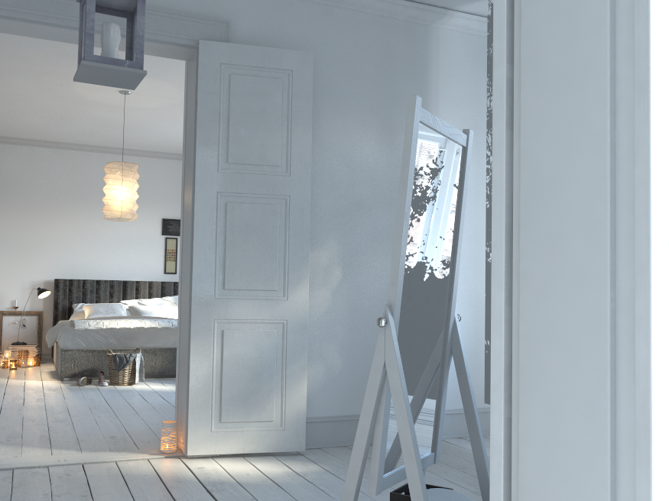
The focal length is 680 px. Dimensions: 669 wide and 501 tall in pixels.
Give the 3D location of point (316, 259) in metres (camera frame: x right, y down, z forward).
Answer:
(-0.11, 0.05, 4.14)

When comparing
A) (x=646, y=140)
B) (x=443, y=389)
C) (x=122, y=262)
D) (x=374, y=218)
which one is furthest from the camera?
(x=122, y=262)

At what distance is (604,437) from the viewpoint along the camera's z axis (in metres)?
1.07

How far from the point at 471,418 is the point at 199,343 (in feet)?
6.20

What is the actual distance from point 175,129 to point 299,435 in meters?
5.05

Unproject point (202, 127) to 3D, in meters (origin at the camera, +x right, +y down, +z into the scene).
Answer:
(-0.75, -0.69, 3.80)

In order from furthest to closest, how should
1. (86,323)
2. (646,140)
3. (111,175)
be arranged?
(86,323)
(111,175)
(646,140)

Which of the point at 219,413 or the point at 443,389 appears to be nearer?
the point at 443,389

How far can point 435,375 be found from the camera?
225cm

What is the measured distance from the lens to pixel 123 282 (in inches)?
349

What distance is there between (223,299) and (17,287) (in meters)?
5.80

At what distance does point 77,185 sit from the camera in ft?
29.0

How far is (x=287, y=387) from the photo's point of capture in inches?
152

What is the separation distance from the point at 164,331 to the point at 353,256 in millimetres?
3503

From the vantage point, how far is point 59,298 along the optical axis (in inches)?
336

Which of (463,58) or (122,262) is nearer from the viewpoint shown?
(463,58)

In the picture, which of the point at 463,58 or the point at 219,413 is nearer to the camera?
the point at 219,413

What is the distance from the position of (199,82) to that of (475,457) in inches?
101

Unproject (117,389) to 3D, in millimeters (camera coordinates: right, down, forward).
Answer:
(-2009, 1291, 6193)

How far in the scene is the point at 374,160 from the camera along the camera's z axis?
434 cm

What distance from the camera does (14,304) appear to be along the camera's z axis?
846cm

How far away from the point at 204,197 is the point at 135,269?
5.69 m

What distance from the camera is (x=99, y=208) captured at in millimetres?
8942
